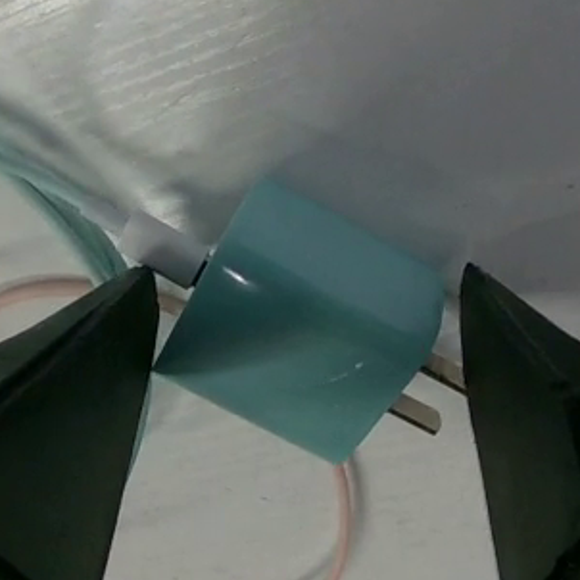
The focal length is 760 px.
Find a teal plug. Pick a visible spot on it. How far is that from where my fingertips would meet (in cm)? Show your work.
Where the fingertips would meet: pixel (305, 289), depth ≈ 14.9 cm
Teal plug: pixel (302, 346), depth ≈ 13.1 cm
Forward = object depth − fingertip depth = 13.1 − 14.9 = -1.8 cm
Right of the fingertips ≈ 0.0 cm
Down from the fingertips ≈ 0.8 cm
Straight-line distance = √(forward² + right² + down²) = √((-1.8)² + 0.0² + 0.8²) = 2.0 cm
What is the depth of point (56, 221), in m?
0.163
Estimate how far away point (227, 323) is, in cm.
13.1
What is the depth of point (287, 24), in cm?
13.5
